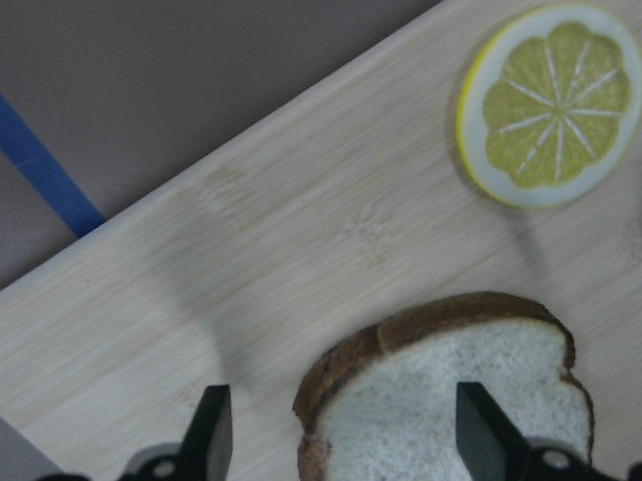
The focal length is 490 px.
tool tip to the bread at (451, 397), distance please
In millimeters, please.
The fingertips are 36 mm from the bread at (451, 397).
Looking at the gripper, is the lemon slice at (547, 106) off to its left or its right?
Right!
